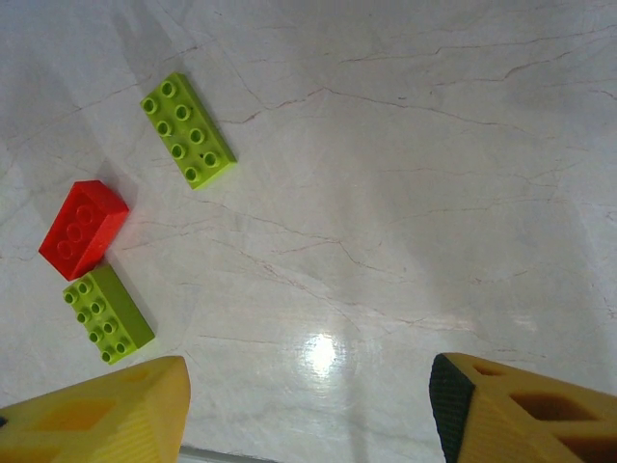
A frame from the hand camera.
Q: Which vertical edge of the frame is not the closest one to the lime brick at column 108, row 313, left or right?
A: Right.
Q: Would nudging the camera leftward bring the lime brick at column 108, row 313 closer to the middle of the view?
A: Yes.
